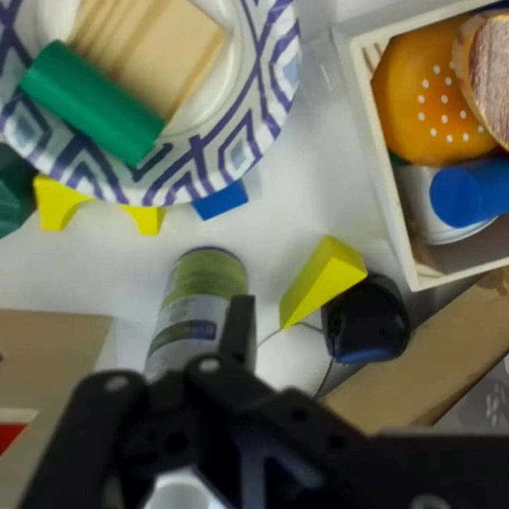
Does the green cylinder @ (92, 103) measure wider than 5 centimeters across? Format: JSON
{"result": false}
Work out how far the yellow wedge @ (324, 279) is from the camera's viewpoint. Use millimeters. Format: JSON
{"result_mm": 292}
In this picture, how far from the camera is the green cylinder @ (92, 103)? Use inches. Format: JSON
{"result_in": 9.5}
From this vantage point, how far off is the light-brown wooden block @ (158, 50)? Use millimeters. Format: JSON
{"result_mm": 255}
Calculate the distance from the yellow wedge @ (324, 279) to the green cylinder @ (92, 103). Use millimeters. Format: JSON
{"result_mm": 148}
